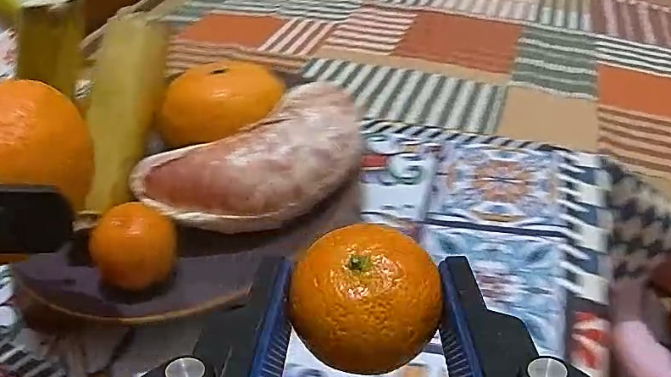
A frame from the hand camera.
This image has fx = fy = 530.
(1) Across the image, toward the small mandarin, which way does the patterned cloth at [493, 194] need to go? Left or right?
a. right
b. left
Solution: b
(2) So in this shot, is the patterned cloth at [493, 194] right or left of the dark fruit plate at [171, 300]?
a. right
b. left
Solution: a
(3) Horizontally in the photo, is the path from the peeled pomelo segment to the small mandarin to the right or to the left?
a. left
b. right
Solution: b
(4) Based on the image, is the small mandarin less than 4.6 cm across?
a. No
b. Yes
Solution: b
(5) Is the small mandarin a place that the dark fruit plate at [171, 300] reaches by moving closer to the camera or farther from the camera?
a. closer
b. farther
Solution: a
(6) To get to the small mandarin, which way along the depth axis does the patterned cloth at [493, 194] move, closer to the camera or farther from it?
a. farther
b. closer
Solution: b
